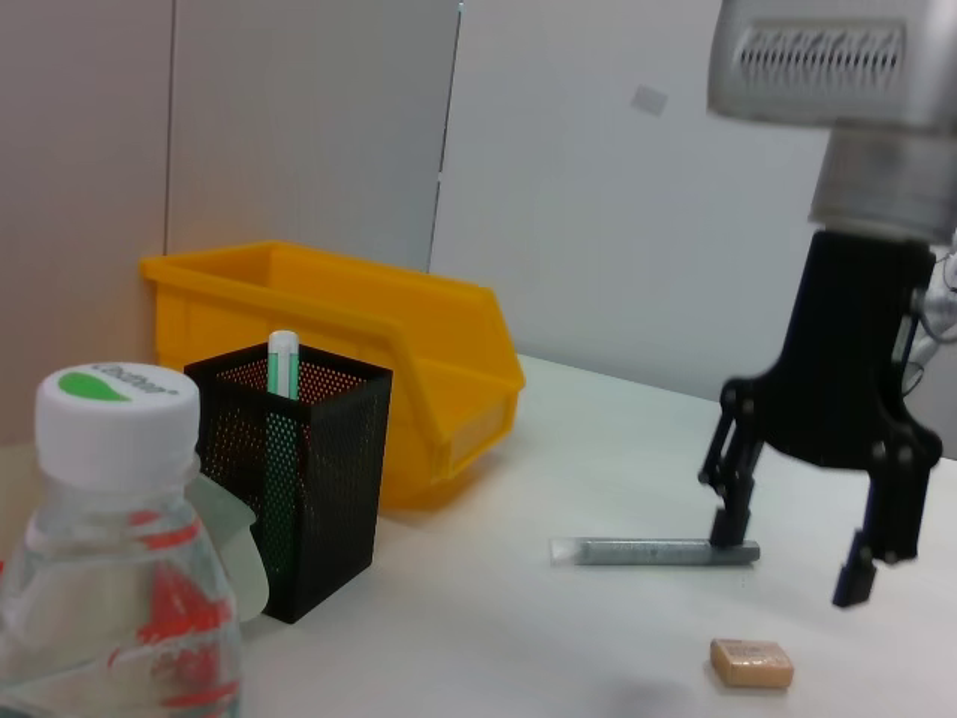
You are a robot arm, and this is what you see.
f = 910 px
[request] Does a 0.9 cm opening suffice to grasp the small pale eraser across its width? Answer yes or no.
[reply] No
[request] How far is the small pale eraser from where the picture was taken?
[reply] It's 42.0 cm away.
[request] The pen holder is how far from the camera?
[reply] That's 39.9 cm.
